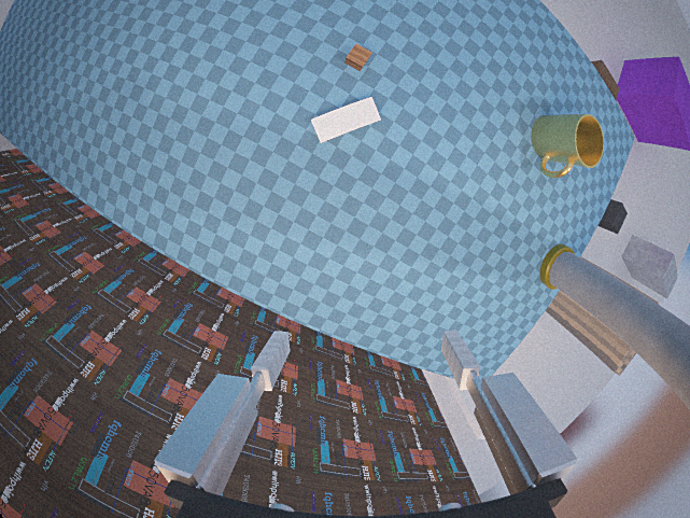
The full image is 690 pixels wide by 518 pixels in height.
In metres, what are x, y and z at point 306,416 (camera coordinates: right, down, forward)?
(-0.071, 0.275, 0.433)

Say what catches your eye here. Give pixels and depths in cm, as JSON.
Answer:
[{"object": "mug", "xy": [561, 141], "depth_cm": 28.0}, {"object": "block", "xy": [357, 57], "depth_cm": 27.0}]

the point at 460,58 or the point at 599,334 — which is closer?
the point at 460,58

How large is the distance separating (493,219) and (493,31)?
0.986ft

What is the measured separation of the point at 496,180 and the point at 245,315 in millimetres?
559

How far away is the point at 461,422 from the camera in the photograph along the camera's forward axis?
1.938 meters

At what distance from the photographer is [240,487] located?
0.258m

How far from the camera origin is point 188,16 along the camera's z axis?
237 millimetres

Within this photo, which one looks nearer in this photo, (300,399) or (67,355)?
(67,355)

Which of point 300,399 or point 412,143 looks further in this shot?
point 300,399

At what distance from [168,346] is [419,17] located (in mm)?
629

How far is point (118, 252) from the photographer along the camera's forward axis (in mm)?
478

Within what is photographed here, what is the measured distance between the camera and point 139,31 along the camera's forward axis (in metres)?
0.230

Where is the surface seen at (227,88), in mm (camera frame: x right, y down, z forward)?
(-154, -215, 289)

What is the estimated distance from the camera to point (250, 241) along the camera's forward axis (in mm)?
370

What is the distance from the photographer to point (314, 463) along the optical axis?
350 mm

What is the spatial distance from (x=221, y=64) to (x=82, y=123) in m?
0.265

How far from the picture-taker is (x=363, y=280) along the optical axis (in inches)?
16.03
